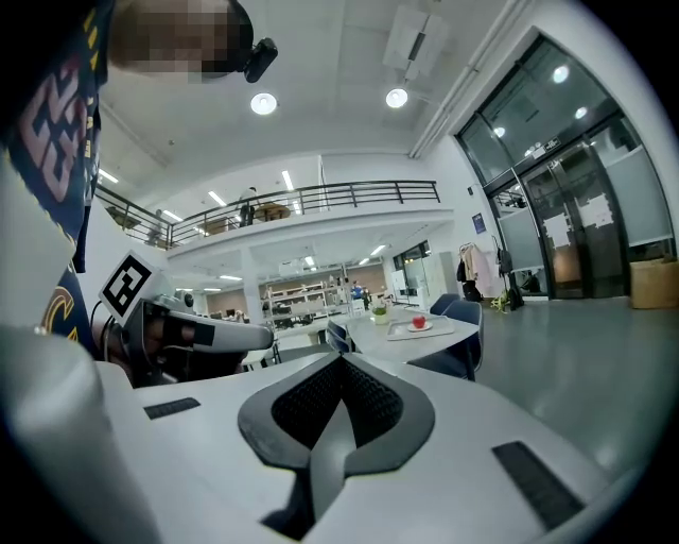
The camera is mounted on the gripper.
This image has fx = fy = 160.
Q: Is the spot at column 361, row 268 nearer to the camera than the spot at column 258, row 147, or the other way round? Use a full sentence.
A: Between the spot at column 258, row 147 and the spot at column 361, row 268, the one closer to the camera is the spot at column 258, row 147.
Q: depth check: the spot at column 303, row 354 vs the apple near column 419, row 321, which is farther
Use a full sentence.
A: Of the two, the spot at column 303, row 354 and the apple near column 419, row 321, the farther is the spot at column 303, row 354.
